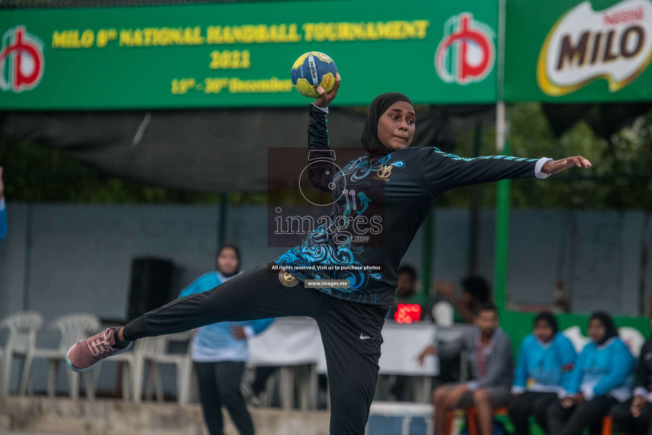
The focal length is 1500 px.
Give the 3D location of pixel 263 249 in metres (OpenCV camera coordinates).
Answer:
(-0.91, 0.47, 21.92)

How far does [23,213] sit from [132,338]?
14790mm

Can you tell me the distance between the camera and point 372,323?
840 centimetres

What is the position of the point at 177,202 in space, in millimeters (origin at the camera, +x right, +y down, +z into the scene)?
(-2404, -237, 24281)

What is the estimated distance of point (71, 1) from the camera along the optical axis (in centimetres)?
1847

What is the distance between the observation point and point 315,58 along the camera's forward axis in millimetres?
8789

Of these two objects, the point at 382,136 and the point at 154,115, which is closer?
the point at 382,136

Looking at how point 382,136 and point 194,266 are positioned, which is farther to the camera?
point 194,266

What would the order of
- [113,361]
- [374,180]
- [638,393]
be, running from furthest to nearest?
1. [113,361]
2. [638,393]
3. [374,180]

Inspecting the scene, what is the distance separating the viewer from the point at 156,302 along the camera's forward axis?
21469 millimetres

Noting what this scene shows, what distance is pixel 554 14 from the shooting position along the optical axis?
15836mm

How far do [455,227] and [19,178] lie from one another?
6.72 meters

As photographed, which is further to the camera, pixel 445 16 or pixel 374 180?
pixel 445 16

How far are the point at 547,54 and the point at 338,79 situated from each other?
730cm

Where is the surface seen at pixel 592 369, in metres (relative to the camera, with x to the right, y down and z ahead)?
(2.65, 1.51, 14.97)

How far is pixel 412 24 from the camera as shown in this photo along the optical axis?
16.6m

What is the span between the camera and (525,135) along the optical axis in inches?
1193

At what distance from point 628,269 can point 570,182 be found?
3.48 m

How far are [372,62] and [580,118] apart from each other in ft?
9.56

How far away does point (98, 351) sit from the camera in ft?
29.1

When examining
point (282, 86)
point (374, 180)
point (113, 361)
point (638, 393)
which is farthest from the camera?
point (113, 361)

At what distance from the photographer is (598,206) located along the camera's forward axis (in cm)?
2392

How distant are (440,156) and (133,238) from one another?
1498 cm
